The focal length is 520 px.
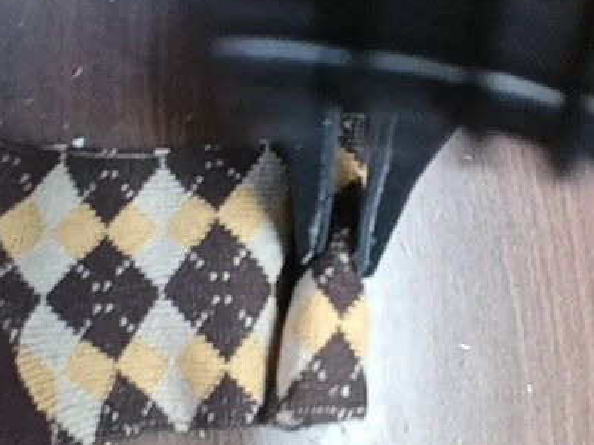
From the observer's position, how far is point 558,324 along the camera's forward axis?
172 mm

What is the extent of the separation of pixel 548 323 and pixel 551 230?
35mm

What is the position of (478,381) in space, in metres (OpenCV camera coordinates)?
(0.060, 0.051, 0.157)

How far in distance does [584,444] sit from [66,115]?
21.4 centimetres

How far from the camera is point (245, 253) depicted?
13.2cm

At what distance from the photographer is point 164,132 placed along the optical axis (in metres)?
0.142

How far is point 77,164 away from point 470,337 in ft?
0.428

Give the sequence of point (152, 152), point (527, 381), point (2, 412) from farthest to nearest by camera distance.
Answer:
point (527, 381) → point (152, 152) → point (2, 412)

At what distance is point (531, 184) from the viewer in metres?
0.180

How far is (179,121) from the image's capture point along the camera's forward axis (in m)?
0.144

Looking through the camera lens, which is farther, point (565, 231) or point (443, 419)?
point (565, 231)

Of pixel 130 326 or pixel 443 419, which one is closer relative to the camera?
pixel 130 326

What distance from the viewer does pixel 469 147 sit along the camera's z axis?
0.173m

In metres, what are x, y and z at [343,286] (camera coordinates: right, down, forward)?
(0.012, 0.016, 0.126)

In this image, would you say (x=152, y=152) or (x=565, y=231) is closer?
(x=152, y=152)

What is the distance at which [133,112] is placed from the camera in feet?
0.460

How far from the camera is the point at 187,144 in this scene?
14.2cm

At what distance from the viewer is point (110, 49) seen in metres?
0.142

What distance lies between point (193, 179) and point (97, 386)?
2.35 inches

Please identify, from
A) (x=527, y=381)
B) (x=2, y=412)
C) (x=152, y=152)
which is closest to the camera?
(x=2, y=412)

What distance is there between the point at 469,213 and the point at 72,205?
0.405ft

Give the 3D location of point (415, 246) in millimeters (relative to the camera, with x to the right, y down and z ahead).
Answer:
(37, 7, 159)

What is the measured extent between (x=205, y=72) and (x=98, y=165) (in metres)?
0.043
